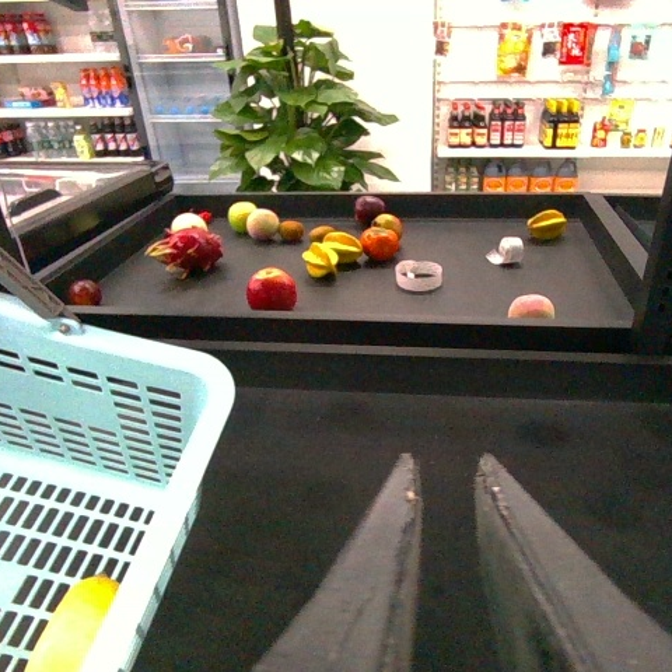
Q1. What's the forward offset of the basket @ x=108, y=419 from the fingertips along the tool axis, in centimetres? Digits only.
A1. 29.3

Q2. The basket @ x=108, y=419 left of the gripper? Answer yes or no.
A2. Yes.

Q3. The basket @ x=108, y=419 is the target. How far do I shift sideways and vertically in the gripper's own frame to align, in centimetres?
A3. left by 24.3, then down by 21.8

